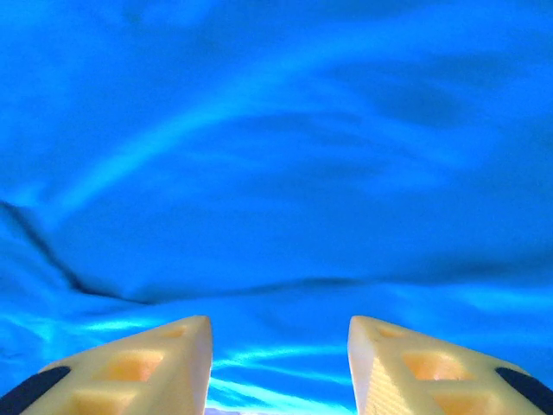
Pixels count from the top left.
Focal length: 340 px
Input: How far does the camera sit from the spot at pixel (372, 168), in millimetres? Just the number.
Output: 147
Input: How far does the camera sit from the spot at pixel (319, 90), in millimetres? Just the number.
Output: 140
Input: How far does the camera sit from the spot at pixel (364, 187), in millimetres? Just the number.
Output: 151
